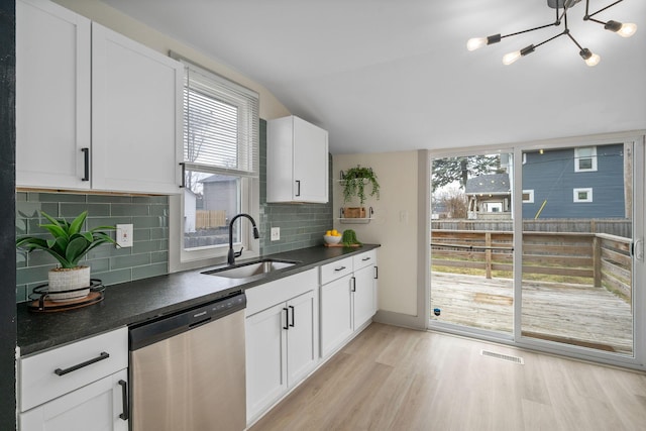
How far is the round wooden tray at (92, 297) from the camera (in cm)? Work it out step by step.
Endpoints: (28, 300), (104, 291)
True size ≈ 30.8 cm
Size in the image = √((104 − 28)² + (300 − 291)²) = 77 px
Focal length ≈ 320 px
Depth = focal length × true size ÷ size in the image = 320 × 30.8 ÷ 77 = 128.0 cm
